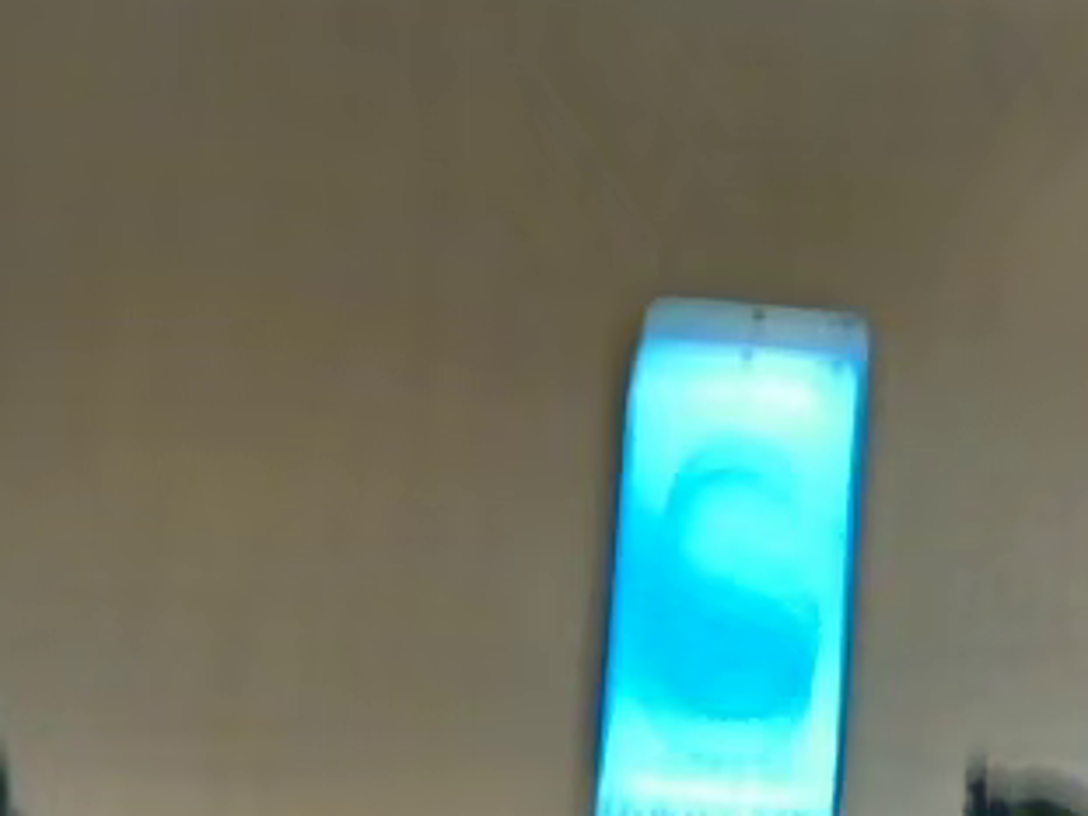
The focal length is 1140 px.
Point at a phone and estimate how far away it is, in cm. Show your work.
Location: (746, 390)
Opposite edges: (613, 591), (850, 608)
Apparent size = √((850 - 613)² + (608 - 591)²) = 238 px
True size ≈ 7.3 cm
Distance from the camera = focal length · true size / apparent size = 1140 · 7.3 / 238 = 35.0 cm
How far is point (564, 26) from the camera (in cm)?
36.7
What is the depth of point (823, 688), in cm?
34.5
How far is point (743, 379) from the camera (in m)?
0.352
